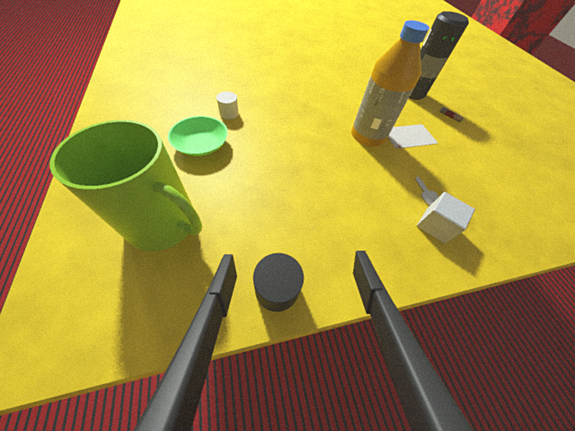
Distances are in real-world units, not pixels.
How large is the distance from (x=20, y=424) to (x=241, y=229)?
1.25 metres

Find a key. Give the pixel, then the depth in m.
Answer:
(426,193), 0.346 m

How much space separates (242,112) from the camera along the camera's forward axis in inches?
16.71

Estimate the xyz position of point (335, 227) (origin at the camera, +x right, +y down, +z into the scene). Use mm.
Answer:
(63, 16, 307)

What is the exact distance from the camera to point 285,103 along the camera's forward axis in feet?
1.48

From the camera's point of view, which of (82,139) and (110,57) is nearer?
(82,139)

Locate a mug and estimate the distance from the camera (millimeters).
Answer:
[133, 195], 194 millimeters

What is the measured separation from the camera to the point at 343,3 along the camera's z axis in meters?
0.79

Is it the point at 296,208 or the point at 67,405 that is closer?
the point at 296,208

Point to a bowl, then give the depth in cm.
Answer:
(198, 135), 37.8 cm

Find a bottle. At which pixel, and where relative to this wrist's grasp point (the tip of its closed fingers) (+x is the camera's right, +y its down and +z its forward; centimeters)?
[390, 86], offset (13.6, -20.6, 17.1)

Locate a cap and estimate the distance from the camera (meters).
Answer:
(227, 105), 0.389 meters

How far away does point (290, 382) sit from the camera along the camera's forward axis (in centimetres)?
93.9

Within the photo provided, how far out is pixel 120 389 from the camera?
888 mm

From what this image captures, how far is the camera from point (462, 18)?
1.273 feet

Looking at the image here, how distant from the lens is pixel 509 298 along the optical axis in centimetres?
119.5

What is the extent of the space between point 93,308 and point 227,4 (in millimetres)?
871

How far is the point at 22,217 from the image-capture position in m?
1.24

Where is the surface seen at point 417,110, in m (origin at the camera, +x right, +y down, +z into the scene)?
(0.263, -0.212, 0.470)

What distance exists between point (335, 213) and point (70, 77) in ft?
9.03

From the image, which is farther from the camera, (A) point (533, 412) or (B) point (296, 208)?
(A) point (533, 412)

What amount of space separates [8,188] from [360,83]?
1945 millimetres

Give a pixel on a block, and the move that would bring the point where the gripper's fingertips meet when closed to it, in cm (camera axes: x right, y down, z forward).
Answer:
[446, 217], offset (18.7, -2.8, 13.4)
